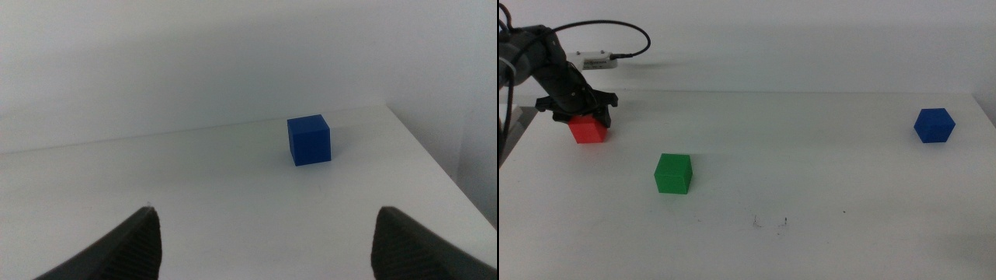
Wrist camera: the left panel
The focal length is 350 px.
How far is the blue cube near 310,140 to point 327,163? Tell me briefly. Roughly 4.9 cm in a straight line.
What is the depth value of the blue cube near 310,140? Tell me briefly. 47.1 cm from the camera.
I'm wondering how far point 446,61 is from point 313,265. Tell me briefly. It's about 45.5 cm.
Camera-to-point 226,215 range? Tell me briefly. I'd estimate 42.0 cm.
